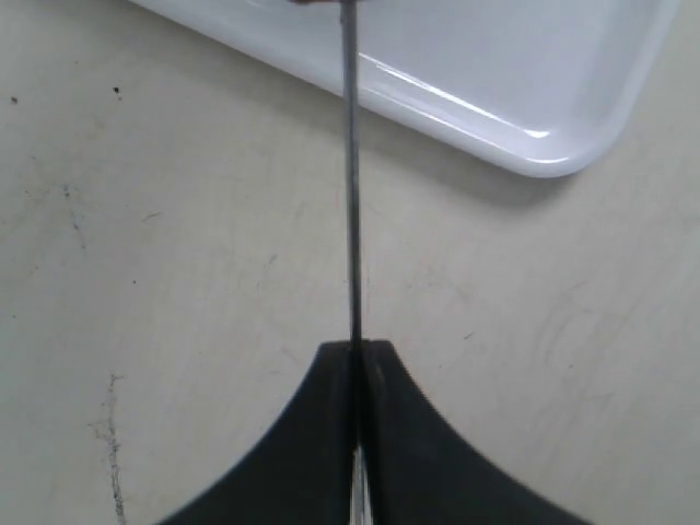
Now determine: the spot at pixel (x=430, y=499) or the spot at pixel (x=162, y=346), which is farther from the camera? the spot at pixel (x=162, y=346)
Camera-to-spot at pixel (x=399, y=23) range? roughly 198 mm
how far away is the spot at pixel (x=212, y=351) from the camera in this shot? roughly 205 mm
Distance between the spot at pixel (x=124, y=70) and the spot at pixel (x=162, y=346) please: roughly 100 mm
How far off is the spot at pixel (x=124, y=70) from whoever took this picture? roughly 191 mm
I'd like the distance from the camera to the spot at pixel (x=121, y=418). roughly 204 mm
